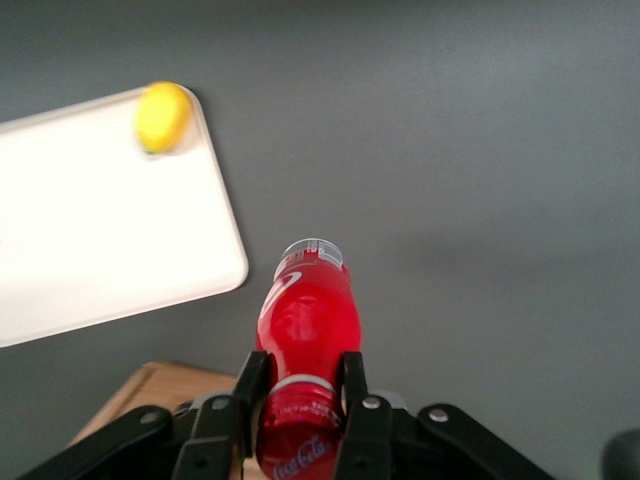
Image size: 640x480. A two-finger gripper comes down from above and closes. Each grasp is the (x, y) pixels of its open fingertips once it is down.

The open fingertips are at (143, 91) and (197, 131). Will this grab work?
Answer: Yes

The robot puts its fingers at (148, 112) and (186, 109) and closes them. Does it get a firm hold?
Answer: No

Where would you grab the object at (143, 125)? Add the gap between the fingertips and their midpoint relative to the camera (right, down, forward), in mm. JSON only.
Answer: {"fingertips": [[163, 159], [169, 80]], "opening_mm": 90, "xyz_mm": [-186, -141, 451]}

